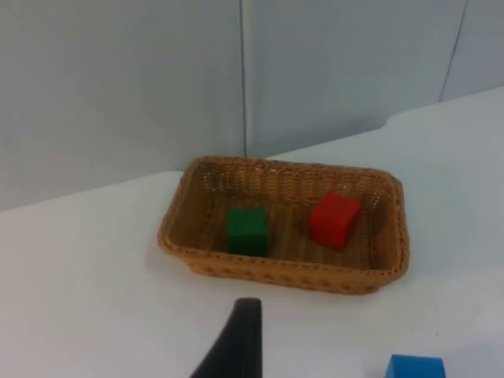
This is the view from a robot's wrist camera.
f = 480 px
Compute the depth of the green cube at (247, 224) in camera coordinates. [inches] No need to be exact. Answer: 23
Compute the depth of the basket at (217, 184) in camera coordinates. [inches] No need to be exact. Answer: 28
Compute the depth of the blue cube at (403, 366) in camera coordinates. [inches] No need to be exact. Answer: 18
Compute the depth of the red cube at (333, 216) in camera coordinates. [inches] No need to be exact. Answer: 24
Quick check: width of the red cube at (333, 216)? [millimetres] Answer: 54
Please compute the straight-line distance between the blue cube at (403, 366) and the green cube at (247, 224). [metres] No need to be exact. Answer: 0.23
